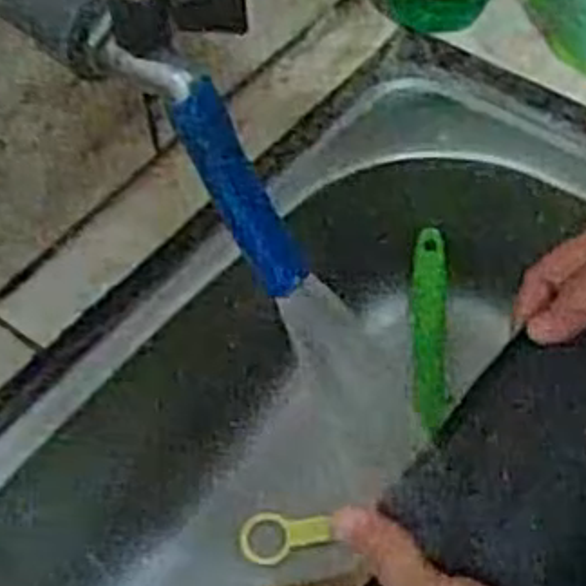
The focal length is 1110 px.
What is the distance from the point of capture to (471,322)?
0.66 metres

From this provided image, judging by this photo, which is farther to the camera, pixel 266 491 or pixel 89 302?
pixel 266 491

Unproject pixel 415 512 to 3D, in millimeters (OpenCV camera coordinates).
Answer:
(47, 84, 426)

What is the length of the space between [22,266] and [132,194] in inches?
2.52

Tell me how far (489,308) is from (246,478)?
0.574 ft

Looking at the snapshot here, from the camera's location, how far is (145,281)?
55.4 centimetres

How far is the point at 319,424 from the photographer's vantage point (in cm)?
65.7

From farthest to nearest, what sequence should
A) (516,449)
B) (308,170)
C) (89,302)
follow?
(308,170)
(89,302)
(516,449)

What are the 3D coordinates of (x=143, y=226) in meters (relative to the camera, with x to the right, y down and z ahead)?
(-0.074, -0.033, 0.566)

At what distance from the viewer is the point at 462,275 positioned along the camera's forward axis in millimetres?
667

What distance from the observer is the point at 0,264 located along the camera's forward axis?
526mm

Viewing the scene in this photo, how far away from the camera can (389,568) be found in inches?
16.43

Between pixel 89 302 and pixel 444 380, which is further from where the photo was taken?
pixel 444 380

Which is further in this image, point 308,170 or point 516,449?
point 308,170

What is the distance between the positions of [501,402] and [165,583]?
0.830ft

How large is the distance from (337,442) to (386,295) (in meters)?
0.09

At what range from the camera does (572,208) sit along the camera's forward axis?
24.57 inches

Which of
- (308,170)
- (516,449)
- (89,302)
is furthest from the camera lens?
(308,170)

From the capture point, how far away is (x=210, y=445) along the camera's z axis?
2.113 feet

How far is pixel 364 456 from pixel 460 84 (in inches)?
8.85

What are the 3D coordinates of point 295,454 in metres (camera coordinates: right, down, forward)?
(0.002, 0.094, 0.651)

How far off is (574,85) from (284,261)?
0.29 metres

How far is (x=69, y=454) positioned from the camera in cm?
61.9
